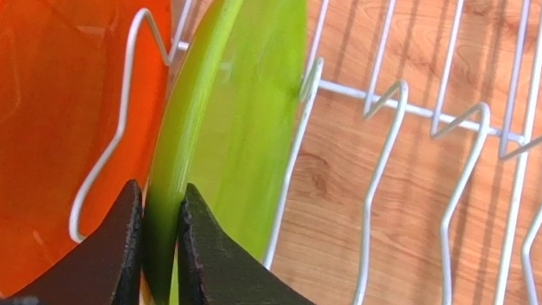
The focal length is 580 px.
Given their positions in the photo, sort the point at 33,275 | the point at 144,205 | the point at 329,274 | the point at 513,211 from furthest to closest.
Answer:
the point at 513,211 > the point at 329,274 > the point at 33,275 > the point at 144,205

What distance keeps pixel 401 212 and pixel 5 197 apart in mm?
193

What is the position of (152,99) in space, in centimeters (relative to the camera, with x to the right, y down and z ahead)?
(-4.7, -2.1, 22.4)

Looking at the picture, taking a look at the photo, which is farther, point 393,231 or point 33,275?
point 393,231

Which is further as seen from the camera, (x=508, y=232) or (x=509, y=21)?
(x=509, y=21)

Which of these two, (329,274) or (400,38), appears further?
(400,38)

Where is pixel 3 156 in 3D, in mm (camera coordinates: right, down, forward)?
(-72, 1, 145)

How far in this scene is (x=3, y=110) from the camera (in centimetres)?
13.9

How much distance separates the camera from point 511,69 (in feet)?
1.03

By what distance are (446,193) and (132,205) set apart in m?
0.21

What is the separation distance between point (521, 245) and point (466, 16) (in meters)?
0.12

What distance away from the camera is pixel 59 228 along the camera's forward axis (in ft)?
0.60

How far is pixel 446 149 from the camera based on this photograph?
0.30 m

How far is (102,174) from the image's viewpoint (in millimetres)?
197

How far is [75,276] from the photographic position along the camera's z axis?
0.08 m

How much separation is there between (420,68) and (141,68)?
0.505ft

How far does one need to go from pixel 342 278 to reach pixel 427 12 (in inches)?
5.58

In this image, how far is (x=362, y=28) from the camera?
302mm

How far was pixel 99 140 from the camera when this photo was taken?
196 mm

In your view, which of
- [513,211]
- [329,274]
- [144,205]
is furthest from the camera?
[513,211]

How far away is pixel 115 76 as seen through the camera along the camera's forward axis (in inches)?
7.75

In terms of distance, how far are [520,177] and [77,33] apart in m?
0.23

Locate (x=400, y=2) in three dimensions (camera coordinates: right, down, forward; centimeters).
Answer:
(6.5, -7.7, 30.9)
